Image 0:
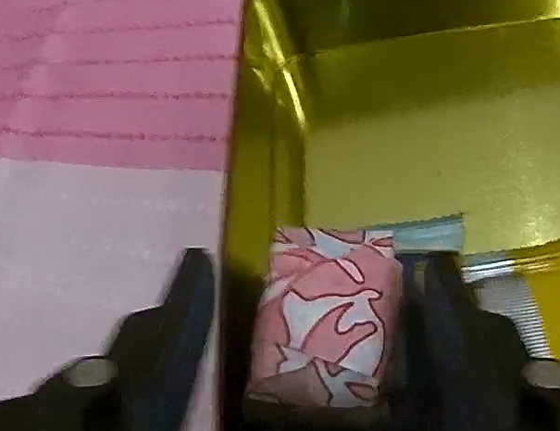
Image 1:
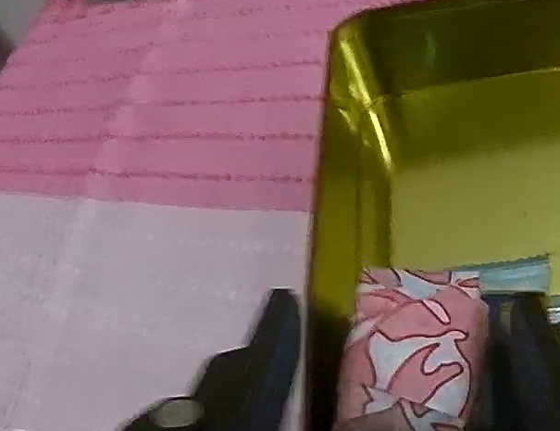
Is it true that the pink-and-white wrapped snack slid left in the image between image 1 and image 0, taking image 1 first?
Yes.
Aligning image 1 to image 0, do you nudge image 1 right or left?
Left.
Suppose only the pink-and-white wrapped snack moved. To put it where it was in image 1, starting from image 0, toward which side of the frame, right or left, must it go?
Right.
